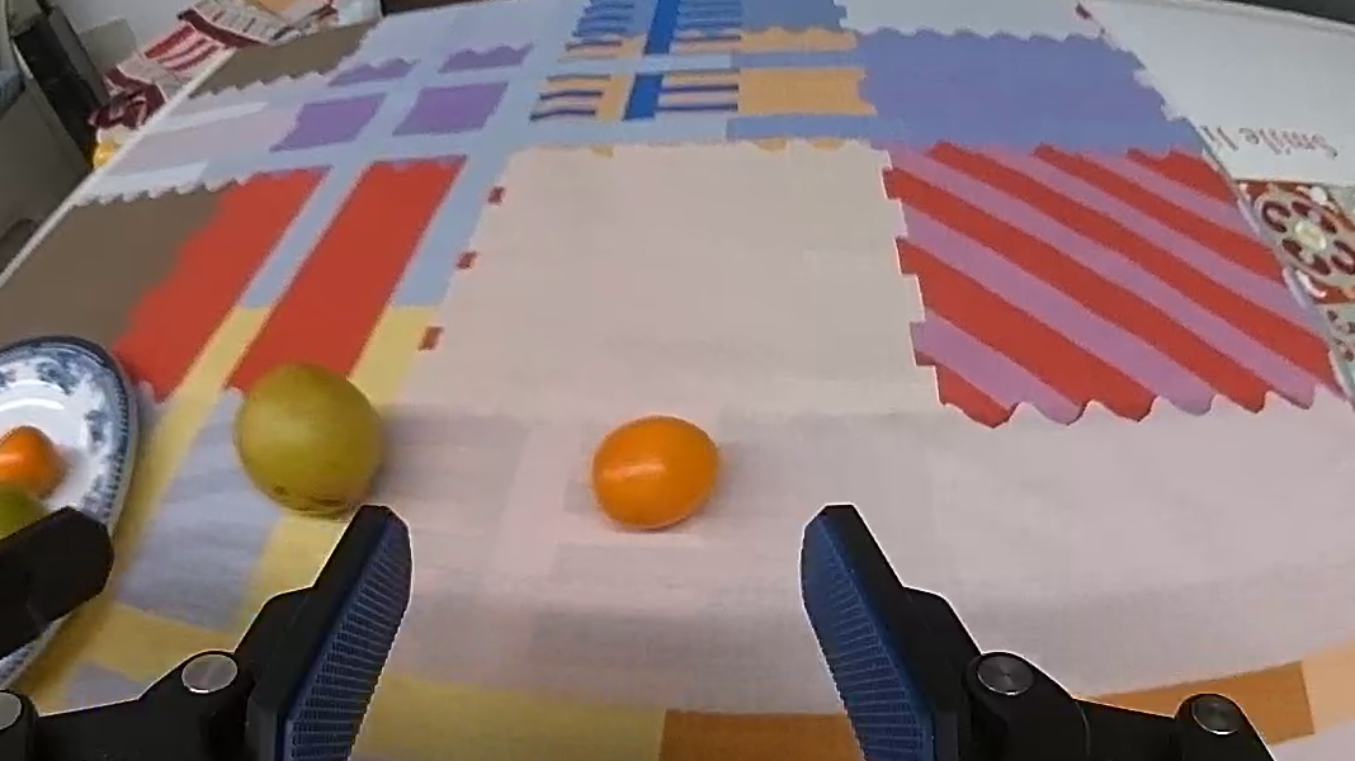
A list of the two items meant to run from left to right was accidentally written right to left. Which item heads that mistaken list, the yellow fruit located at x=308, y=434 or the orange located at x=654, y=468?
the orange
If the wrist camera rolled 180 degrees about its lens axis, on which side of the yellow fruit located at x=308, y=434 would the orange located at x=654, y=468 appear, right or left?
left
